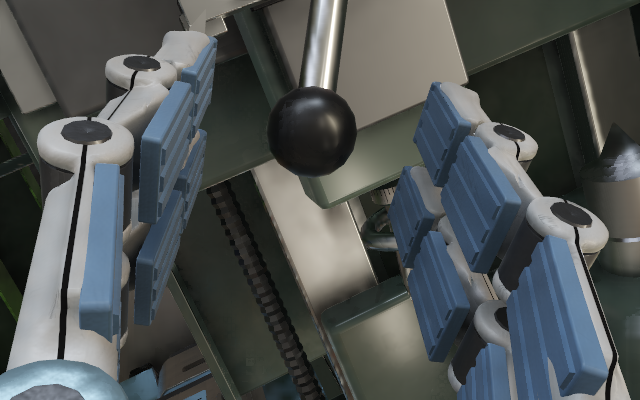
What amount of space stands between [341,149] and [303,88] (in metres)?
0.021

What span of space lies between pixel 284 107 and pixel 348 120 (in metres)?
0.019

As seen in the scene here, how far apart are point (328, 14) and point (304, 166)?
0.161 ft

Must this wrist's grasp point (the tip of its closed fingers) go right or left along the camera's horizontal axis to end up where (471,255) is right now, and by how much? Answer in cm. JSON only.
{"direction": "right", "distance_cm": 3.4}

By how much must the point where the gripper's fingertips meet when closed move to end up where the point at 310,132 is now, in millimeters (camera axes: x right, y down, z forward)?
(0, -10, 5)

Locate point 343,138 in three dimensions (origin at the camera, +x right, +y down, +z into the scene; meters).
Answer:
(0.007, -0.018, 0.157)

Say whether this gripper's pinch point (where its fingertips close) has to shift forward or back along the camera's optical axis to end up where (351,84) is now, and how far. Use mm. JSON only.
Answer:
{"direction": "forward", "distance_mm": 141}

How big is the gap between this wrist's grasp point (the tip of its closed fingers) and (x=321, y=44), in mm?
42

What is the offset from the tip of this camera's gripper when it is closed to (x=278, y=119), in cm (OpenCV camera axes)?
(-1.0, -1.4, 0.9)

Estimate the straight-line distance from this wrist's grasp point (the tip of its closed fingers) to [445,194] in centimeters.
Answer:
3.7

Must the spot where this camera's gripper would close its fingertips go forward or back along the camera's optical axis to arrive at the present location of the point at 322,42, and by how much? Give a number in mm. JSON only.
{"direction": "forward", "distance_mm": 19}

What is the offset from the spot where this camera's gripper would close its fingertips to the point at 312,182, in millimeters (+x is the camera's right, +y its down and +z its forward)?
(-2, -1, 167)

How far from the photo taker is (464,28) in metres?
0.432

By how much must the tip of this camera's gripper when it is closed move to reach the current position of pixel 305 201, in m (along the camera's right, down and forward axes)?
(-0.010, 0.011, 0.326)

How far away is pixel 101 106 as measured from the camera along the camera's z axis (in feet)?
1.091

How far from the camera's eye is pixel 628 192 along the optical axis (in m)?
0.296

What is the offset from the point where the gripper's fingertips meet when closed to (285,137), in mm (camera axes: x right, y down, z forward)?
(-8, -8, 7)

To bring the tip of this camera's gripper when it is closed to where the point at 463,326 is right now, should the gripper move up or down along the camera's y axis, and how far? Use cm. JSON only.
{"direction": "down", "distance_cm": 4.0}

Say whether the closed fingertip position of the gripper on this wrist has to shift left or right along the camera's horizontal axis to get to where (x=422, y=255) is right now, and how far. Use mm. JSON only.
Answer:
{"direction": "right", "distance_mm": 29}

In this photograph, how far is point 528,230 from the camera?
10.3cm
